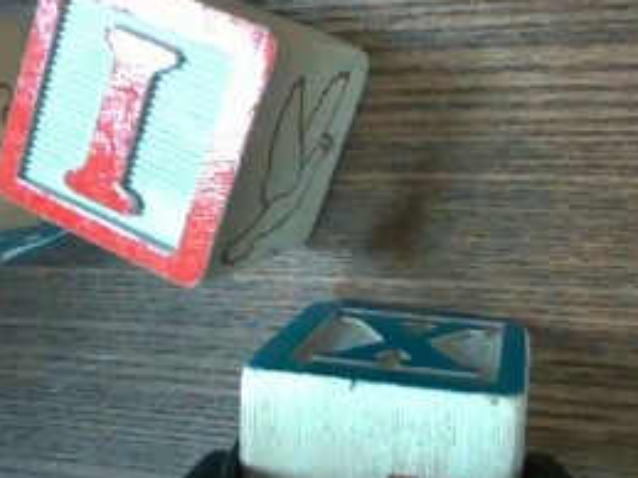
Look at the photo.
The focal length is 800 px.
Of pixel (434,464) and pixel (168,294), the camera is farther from pixel (168,294).
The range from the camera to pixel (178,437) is 0.130 m.
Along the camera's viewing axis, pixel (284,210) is 0.101 m out.
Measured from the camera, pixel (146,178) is 0.090 m away.
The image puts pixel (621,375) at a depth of 0.102 m.
